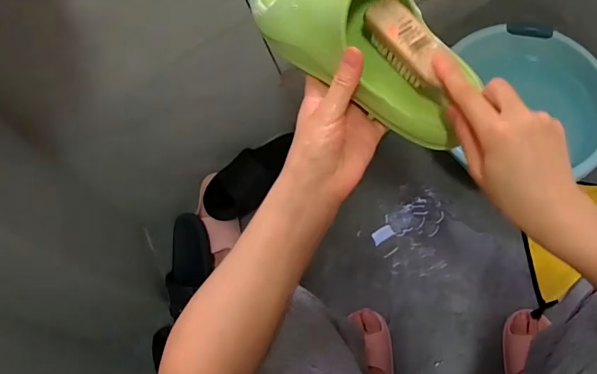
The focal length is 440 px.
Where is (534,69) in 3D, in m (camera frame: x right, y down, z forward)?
(0.483, -0.236, 0.791)

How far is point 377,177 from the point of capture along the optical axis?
0.971m

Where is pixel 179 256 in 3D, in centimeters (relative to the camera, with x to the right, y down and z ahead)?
(-25.0, 14.6, 88.3)

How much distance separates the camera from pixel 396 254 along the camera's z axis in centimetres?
83.9

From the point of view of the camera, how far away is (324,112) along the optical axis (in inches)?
13.44

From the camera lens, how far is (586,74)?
2.334 ft

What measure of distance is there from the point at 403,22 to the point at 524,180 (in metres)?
0.167

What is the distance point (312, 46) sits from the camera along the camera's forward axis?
35.6cm

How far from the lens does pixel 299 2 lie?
0.344 meters

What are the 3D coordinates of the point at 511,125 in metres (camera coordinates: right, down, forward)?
(0.146, -0.040, 0.276)

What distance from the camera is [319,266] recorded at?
2.849 feet

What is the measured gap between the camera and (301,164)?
0.343 m

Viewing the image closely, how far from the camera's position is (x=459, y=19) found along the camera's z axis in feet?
3.373
